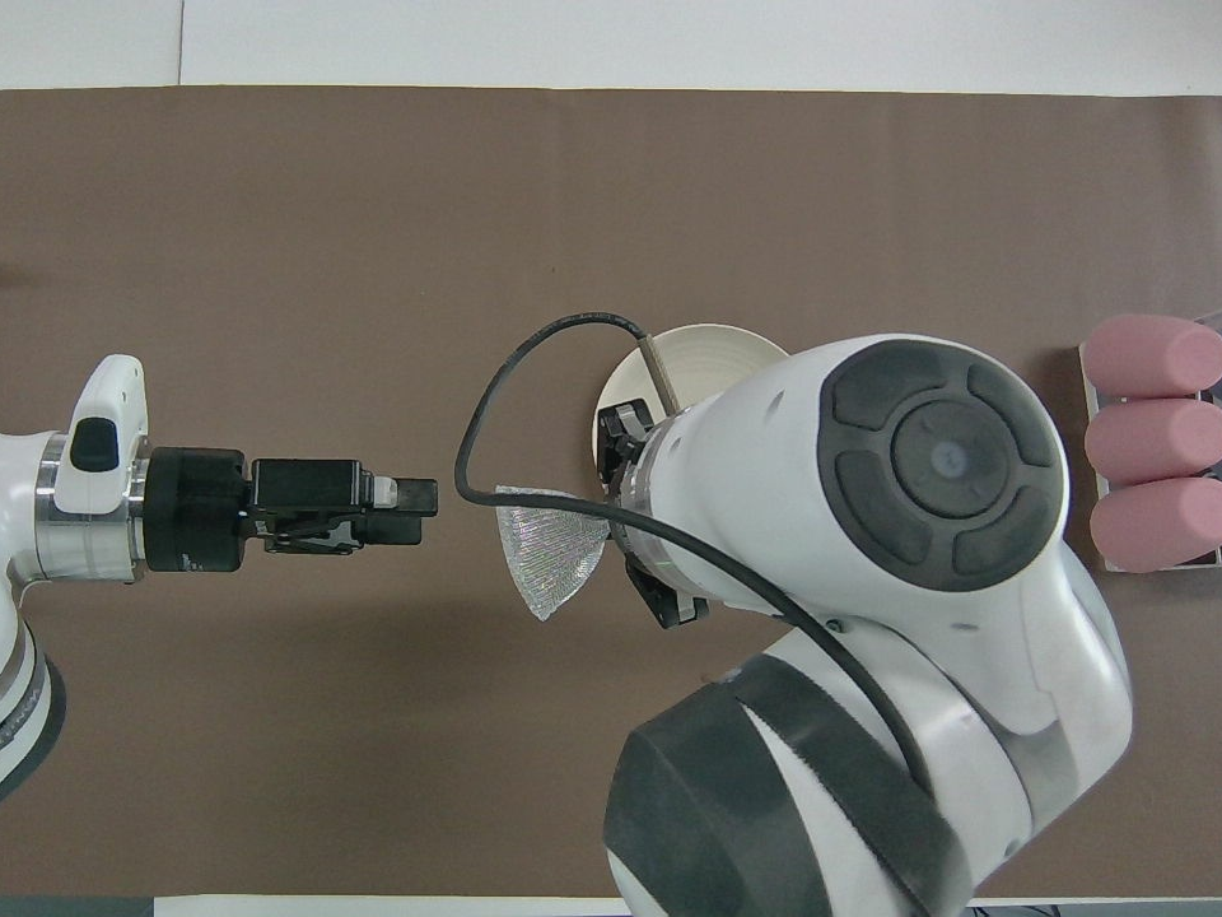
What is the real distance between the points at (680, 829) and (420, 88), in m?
0.819
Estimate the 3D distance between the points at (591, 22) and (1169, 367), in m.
0.632
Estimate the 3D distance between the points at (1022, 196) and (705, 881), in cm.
86.5
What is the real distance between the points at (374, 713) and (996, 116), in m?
0.863
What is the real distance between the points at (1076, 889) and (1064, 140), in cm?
73.1
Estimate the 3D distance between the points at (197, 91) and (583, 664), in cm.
69.6
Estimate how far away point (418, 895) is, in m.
0.813
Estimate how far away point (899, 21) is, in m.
0.914
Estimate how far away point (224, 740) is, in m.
0.824
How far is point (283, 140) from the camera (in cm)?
89.0
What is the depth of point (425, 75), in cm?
90.3
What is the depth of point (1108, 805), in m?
0.817
